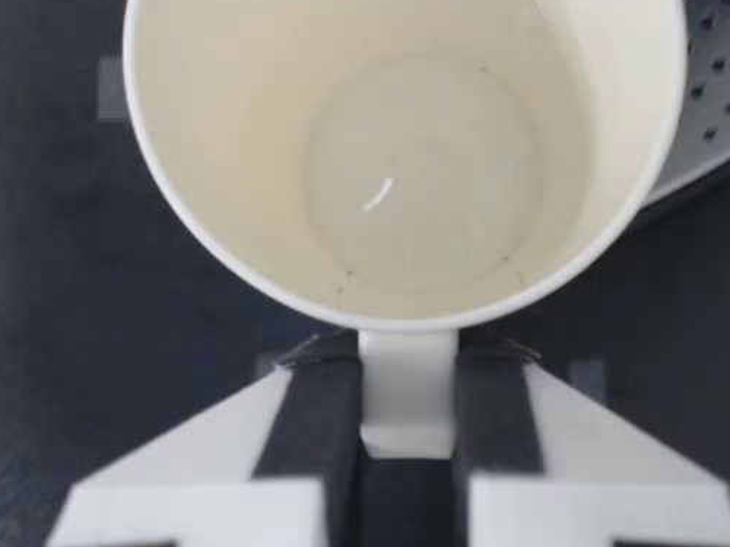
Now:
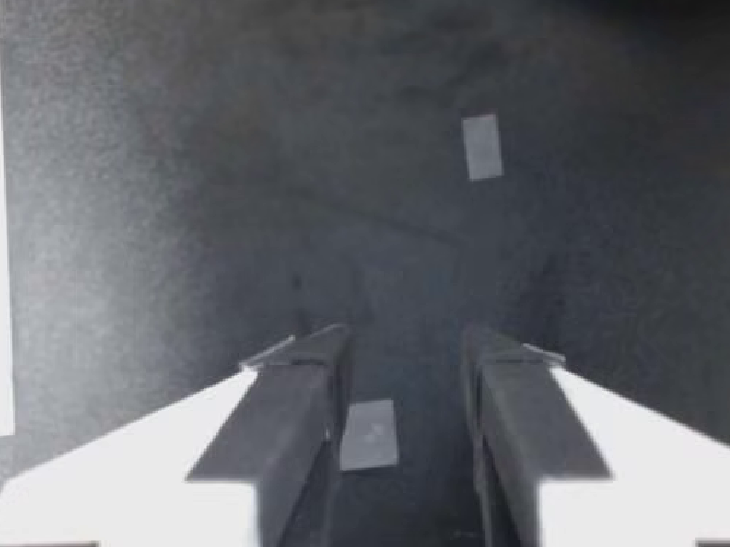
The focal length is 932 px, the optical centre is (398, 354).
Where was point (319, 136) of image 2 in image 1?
[111, 350]
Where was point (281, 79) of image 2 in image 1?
[81, 284]
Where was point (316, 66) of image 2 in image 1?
[118, 276]
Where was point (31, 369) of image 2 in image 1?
out of view
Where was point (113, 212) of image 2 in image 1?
out of view
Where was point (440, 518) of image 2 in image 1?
out of view
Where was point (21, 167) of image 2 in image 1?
out of view
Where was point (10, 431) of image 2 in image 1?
out of view
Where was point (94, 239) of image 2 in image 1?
out of view
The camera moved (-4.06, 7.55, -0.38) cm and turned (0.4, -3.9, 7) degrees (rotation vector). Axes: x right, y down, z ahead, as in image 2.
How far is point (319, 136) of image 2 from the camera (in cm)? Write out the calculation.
Same point in image 1: (111, 350)
Lens distortion: small
Corrected for the turn = (111, 350) rotated by (-0.4, 3.9, -7) degrees = (181, 387)
Disparity in y = 387 - 136 = 251 px
Pixels from centre = 387 - 354 = 33 px
Depth = (focal length × move down - pixels from centre × move ahead) / disparity = (932 × 7.55 - 33 × (-0.38)) / 251 = (7036.6 - (-12.54)) / 251 = 7049.14 / 251 = 28.1 cm
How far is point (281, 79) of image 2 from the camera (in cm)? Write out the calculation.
Same point in image 1: (81, 284)
Lens distortion: small
Corrected for the turn = (81, 284) rotated by (-0.4, 3.9, -7) degrees = (145, 326)
Disparity in y = 326 - 79 = 247 px
Pixels from centre = 326 - 354 = -28 px
Depth = (focal length × move down - pixels from centre × move ahead) / disparity = (932 × 7.55 - (-28) × (-0.38)) / 247 = (7036.6 - 10.64) / 247 = 7025.96 / 247 = 28.4 cm
